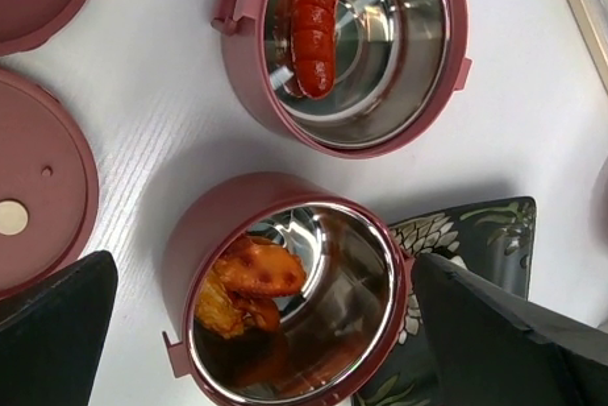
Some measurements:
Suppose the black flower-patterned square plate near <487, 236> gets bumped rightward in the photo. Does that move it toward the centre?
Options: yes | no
no
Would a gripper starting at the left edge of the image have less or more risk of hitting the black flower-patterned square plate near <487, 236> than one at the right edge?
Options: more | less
less
